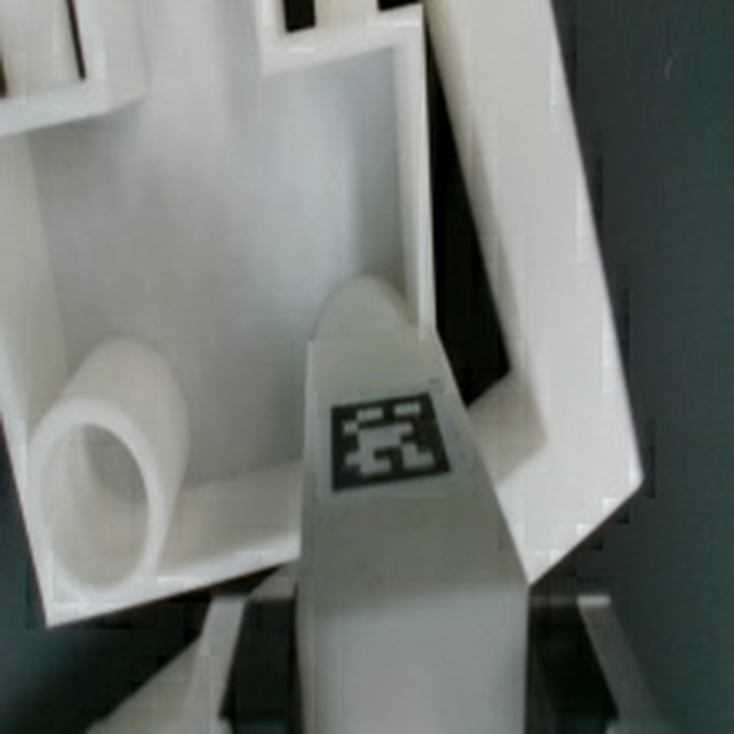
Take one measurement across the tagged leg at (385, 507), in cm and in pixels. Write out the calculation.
Actual span ≈ 3.1 cm
Edge pixels: (306, 507), (499, 507)
Span in pixels = 499 - 306 = 193 px
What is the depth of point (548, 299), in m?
0.135
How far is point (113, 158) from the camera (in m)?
0.135
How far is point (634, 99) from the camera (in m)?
0.147
